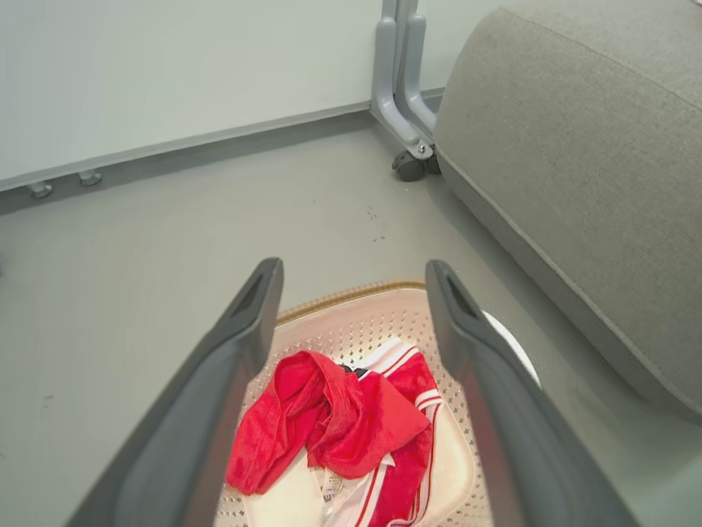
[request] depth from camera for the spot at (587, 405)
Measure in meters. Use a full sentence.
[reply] The range from the camera to the spot at (587, 405) is 0.462 meters.
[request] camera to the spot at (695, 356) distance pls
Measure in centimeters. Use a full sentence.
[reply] The spot at (695, 356) sits 33.0 centimeters from the camera.
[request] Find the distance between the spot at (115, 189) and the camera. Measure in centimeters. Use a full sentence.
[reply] The spot at (115, 189) appears at a camera distance of 66.0 centimeters.
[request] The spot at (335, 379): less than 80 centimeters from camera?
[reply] Yes
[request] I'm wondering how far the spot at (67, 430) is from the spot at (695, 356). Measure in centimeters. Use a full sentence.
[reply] The straight-line distance between the spot at (695, 356) and the spot at (67, 430) is 67.5 centimeters.
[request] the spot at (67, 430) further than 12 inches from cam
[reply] Yes
